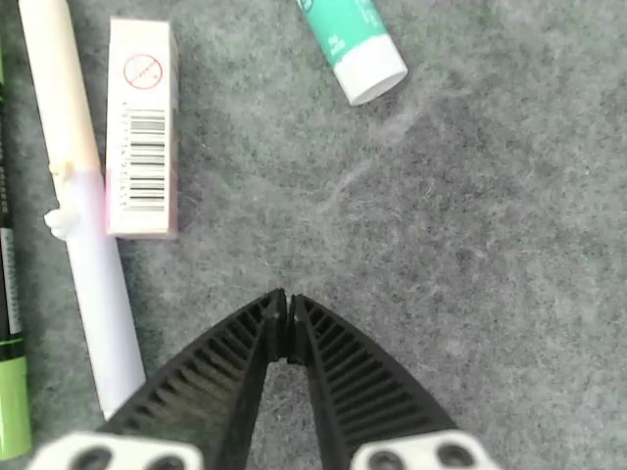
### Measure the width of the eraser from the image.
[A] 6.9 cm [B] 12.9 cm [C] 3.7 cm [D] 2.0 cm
D

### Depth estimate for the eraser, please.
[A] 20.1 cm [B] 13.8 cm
B

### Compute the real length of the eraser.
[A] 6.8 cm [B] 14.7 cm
A

